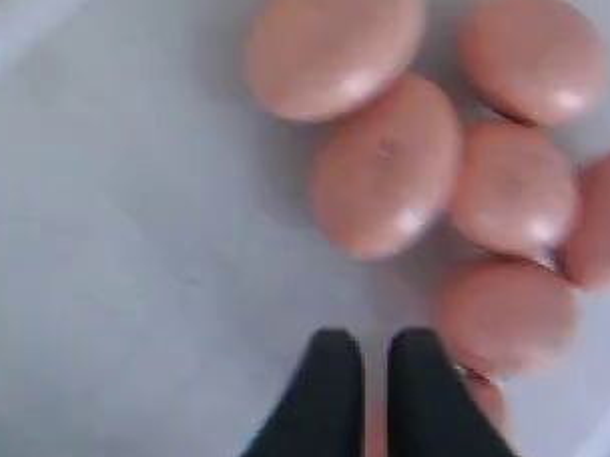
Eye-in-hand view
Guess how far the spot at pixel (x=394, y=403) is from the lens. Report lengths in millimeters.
103 millimeters, roughly.
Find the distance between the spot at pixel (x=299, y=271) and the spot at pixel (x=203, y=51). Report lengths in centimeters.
Somewhere around 7.9 centimeters.
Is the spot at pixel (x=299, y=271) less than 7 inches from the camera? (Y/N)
N
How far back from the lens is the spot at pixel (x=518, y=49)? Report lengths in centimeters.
It's about 29.9 centimeters away.
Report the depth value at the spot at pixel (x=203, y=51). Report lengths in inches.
About 11.6 inches.
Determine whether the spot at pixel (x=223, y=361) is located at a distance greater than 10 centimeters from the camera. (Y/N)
Y
